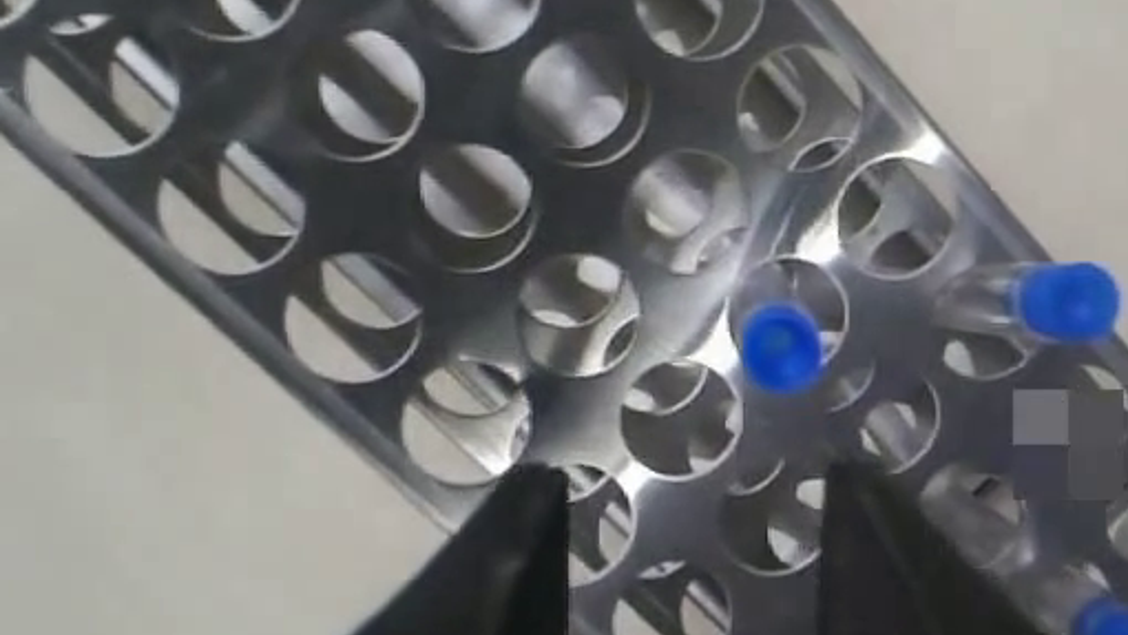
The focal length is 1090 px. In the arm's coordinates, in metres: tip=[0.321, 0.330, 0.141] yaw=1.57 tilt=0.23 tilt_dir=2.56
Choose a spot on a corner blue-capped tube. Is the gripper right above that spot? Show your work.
Corner blue-capped tube: at (1025, 302)
Where the gripper would land: (643, 362)
Gap right in the picture ~ 0.056 m
Gap up in the picture ~ 0.017 m
Picture right, in the arm's axes = (cos(yaw), sin(yaw)) = (cos(1.57), sin(1.57)) = (0.001, 1.000)
Picture up, in the arm's axes = (-sin(yaw), cos(yaw)) = (-1.000, 0.001)
Move = gap right * picture right + gap up * picture up = 0.056 * (0.001, 1.000) + 0.017 * (-1.000, 0.001) = (-0.017, 0.056) m
Goal = tip + move = (0.321, 0.330) + (-0.017, 0.056) = (0.304, 0.386) m
Length of the move = sqrt((-0.017)**2 + 0.056**2) = 0.059 m
Lined up (within 0.02 m)? 0.059 >= 0.02, so no
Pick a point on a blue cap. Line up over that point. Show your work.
Blue cap: at (1069, 302)
Where the gripper would land: (643, 362)
Gap right in the picture ~ 0.059 m
Gap up in the picture ~ 0.018 m
Picture right, in the arm's axes = (cos(yaw), sin(yaw)) = (cos(1.57), sin(1.57)) = (0.001, 1.000)
Picture up, in the arm's axes = (-sin(yaw), cos(yaw)) = (-1.000, 0.001)
Move = gap right * picture right + gap up * picture up = 0.059 * (0.001, 1.000) + 0.018 * (-1.000, 0.001) = (-0.018, 0.059) m
Goal = tip + move = (0.321, 0.330) + (-0.018, 0.059) = (0.303, 0.389) m
Length of the move = sqrt((-0.018)**2 + 0.059**2) = 0.062 m
Lined up before the move (within 0.02 m)? 0.062 >= 0.02, so no
